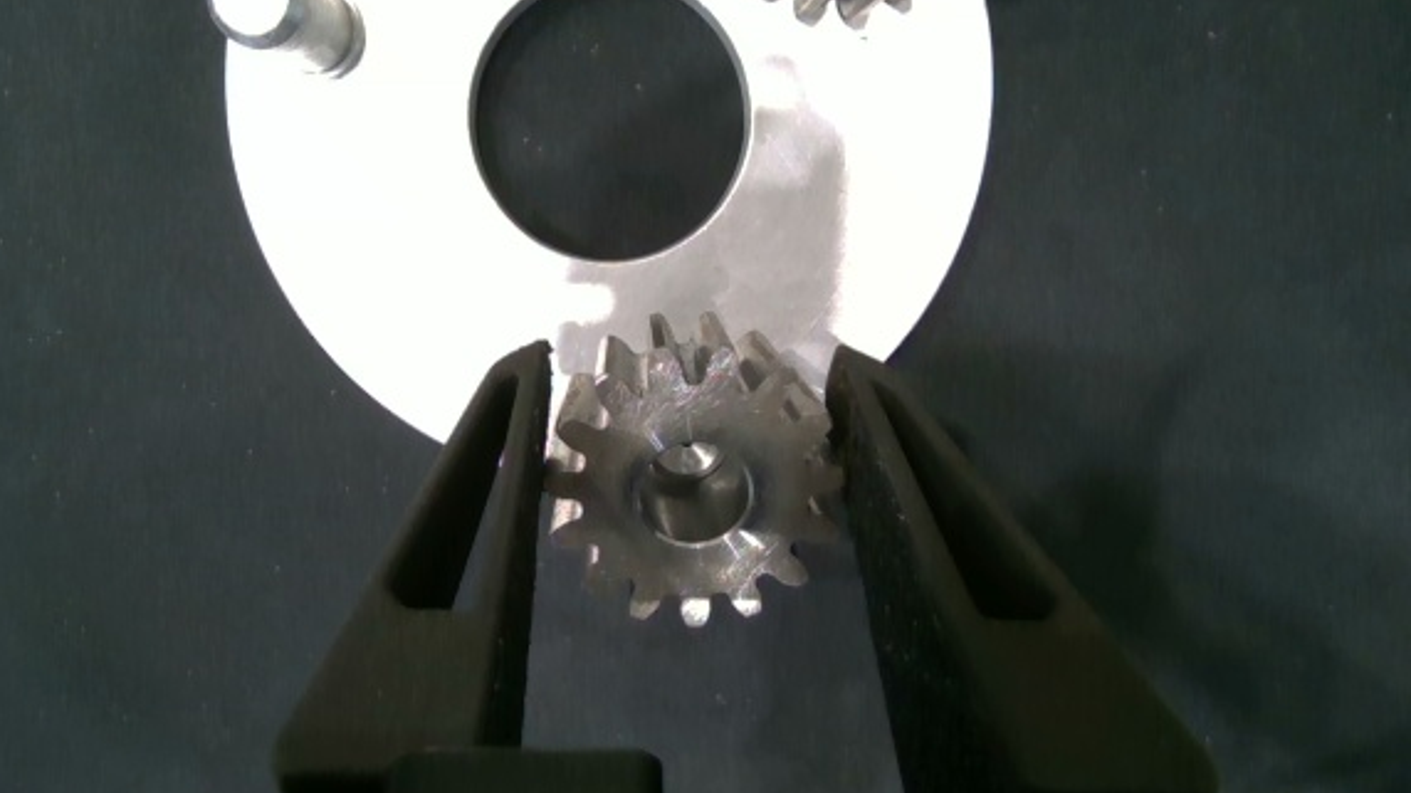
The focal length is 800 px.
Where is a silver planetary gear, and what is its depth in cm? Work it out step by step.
Position in the image: (695, 473)
Edge pixels: (695, 339), (695, 626)
Apparent span = 626 - 339 = 287 px
Physical span ≈ 4.3 cm
Depth = focal length × physical span / apparent span = 800 × 4.3 / 287 = 12.0 cm
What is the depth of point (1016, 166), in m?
0.152
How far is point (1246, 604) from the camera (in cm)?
17.3
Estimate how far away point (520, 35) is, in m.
0.144
